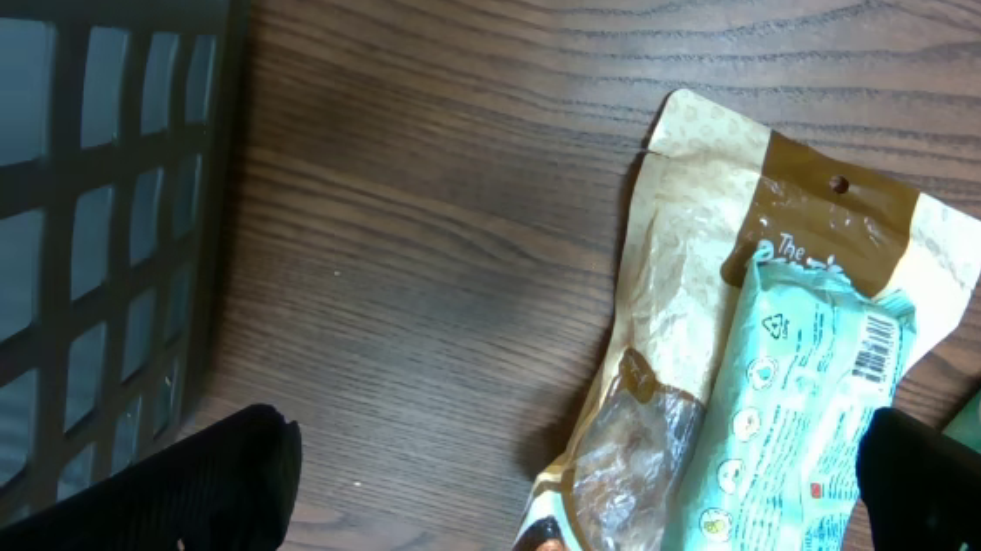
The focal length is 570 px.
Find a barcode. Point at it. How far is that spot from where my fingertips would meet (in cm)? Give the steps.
Where the fingertips would meet: pixel (554, 438), depth ≈ 9.5 cm
Barcode: pixel (877, 347), depth ≈ 21.3 cm
Ahead = object depth − fingertip depth = 21.3 − 9.5 = 11.8 cm
Right of the fingertips ≈ 12.1 cm
Down from the fingertips ≈ 0.8 cm
Distance = √(ahead² + right² + down²) = √(11.8² + 12.1² + 0.8²) = 16.9 cm
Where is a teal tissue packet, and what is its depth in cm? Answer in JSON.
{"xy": [819, 347], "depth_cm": 20.5}
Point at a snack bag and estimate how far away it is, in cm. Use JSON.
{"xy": [741, 196], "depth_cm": 21.4}
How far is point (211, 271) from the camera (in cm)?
22.7
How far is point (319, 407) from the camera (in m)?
0.25
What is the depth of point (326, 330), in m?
0.24
